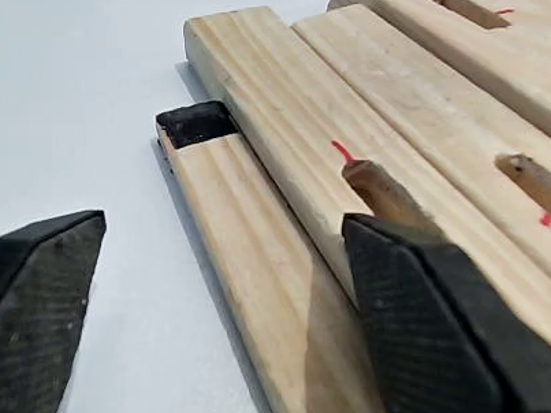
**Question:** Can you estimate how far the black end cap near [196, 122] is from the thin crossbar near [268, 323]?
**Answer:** 7.9 cm

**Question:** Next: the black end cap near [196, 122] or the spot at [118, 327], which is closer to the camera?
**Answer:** The spot at [118, 327]

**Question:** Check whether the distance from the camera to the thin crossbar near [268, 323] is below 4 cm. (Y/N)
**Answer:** N

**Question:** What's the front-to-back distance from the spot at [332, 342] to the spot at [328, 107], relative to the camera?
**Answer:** 4.4 cm

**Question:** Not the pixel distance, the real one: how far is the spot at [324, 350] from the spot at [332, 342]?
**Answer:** 0.3 cm

